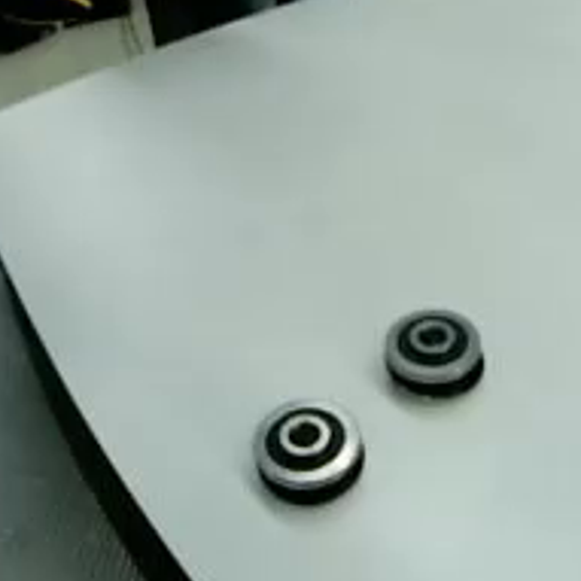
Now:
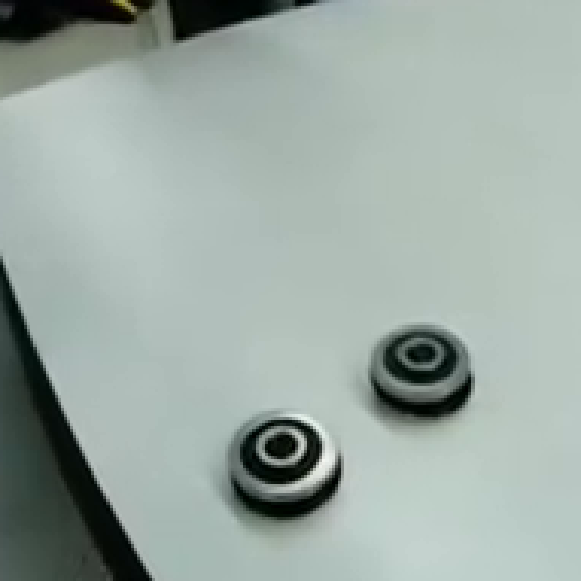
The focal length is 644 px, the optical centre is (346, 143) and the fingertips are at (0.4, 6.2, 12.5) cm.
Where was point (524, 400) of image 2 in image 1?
[533, 380]
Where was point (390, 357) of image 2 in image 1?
[403, 341]
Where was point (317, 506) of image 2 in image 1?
[343, 492]
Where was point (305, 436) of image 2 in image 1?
[327, 424]
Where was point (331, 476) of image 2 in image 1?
[354, 463]
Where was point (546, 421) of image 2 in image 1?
[555, 402]
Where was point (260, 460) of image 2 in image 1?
[284, 450]
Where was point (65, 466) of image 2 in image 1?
[85, 465]
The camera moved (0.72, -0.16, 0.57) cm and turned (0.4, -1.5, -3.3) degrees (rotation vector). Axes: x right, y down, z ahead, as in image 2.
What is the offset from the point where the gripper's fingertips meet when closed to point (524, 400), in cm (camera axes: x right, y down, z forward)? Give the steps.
Same point in image 1: (533, 380)
Lens distortion: large, but it mostly cancels out here
Without the rotation = (533, 380) rotated by (-0.4, 1.5, 3.3) degrees = (538, 398)
Shift in x = 538 − 524 = 14 px
Pixels from centre = 538 − 346 = 192 px
Depth = (focal length × move right − pixels from centre × move ahead) / shift = (644 × 0.72 − 192 × 0.57) / 14 = (463.68 − 109.44) / 14 = 354.24 / 14 = 25.3 cm
Right of the camera ≈ 7.7 cm
Down from the camera ≈ 11.0 cm
Offset = (right, down, depth) − fingertips = (7.7, 11.0, 25.3) − (0.4, 6.2, 12.5) = (7.3, 4.8, 12.8) cm
Between the fingers? no
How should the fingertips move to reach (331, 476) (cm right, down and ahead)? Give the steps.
Same point in image 1: (354, 463)
Lens distortion: large, but it mostly cancels out here
Without the rotation = (354, 463) rotated by (-0.4, 1.5, 3.3) degrees = (352, 469)
Shift in x = 352 − 331 = 21 px
Pixels from centre = 352 − 346 = 6 px
Depth = (focal length × move right − pixels from centre × move ahead) / shift = (644 × 0.72 − 6 × 0.57) / 21 = (463.68 − 3.42) / 21 = 460.26 / 21 = 21.9 cm
Right of the camera ≈ -0.6 cm
Down from the camera ≈ 12.5 cm
Offset = (right, down, depth) − fingertips = (-0.6, 12.5, 21.9) − (0.4, 6.2, 12.5) = (-1.0, 6.3, 9.4) cm
Between the fingers? no
